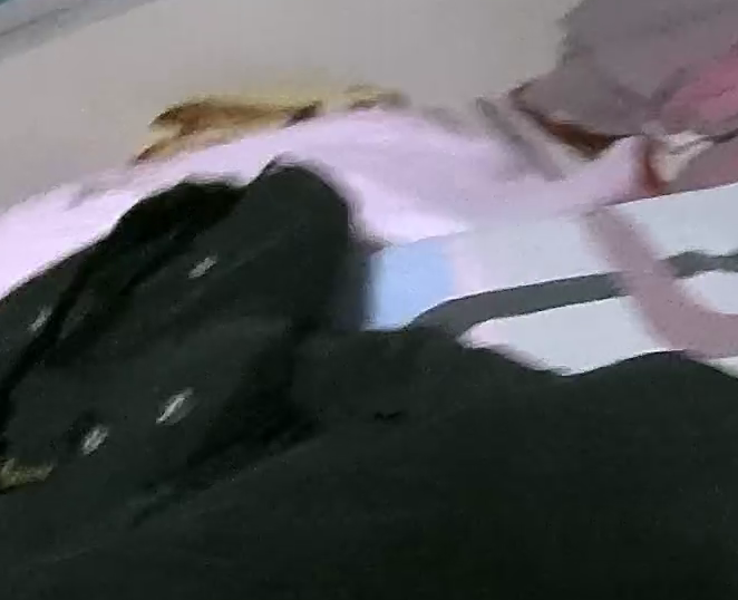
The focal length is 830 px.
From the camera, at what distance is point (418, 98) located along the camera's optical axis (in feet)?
5.654

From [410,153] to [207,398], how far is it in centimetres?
46.6

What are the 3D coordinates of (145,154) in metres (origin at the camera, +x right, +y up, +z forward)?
(-0.379, 0.255, 1.376)

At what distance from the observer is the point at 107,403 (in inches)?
12.44

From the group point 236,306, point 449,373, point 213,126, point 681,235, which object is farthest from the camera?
point 213,126

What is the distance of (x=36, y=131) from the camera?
5.533 feet

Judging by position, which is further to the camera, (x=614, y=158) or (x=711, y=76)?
(x=711, y=76)

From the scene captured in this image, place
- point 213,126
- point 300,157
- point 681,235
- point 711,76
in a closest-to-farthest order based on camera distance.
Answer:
1. point 681,235
2. point 300,157
3. point 711,76
4. point 213,126

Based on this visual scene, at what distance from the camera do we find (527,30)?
66.60 inches

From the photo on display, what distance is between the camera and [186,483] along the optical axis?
26.8cm

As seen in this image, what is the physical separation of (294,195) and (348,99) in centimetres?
102.9

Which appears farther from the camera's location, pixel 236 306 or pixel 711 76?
pixel 711 76

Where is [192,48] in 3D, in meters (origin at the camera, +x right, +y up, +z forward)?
(-0.368, 0.531, 1.663)

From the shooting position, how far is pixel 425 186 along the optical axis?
25.40 inches

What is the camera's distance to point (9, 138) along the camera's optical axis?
5.523ft

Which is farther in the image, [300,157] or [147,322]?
[300,157]

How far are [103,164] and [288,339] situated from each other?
1.557 meters

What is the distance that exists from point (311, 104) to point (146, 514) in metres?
1.232

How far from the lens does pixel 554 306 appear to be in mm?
367

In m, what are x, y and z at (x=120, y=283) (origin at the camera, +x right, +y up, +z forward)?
(-0.139, 0.012, 0.454)

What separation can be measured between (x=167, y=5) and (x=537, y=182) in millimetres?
1178

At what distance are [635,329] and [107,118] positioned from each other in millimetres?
1564

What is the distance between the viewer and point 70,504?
277mm
